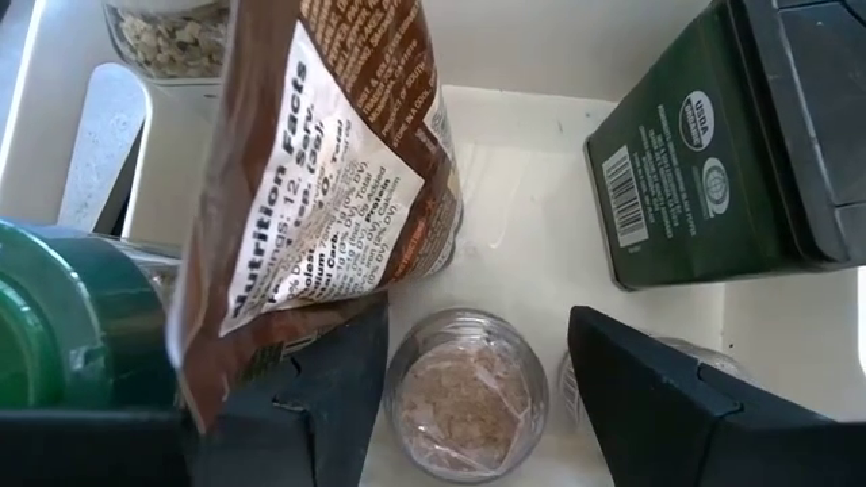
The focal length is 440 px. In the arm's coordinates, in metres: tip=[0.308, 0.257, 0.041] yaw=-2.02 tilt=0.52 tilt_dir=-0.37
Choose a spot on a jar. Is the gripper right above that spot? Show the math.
Jar: pixel (466, 392)
Where the gripper would land: (477, 324)
Gap right in the picture ≈ -0.003 m
Gap up in the picture ≈ -0.014 m
Picture right, in the arm's axes = (cos(yaw), sin(yaw)) = (cos(-2.02), sin(-2.02)) = (-0.434, -0.901)
Picture up, in the arm's axes = (-sin(yaw), cos(yaw)) = (0.901, -0.434)
Move = gap right * picture right + gap up * picture up = -0.003 * (-0.434, -0.901) + (-0.014) * (0.901, -0.434) = (-0.011, 0.009) m
Target = tip + move = (0.308, 0.257) + (-0.011, 0.009) = (0.297, 0.266) m
Length of the move = sqrt((-0.011)^2 + 0.009^2) = 0.014 m
Lined up (within 0.02 m)? 0.014 < 0.02, so yes
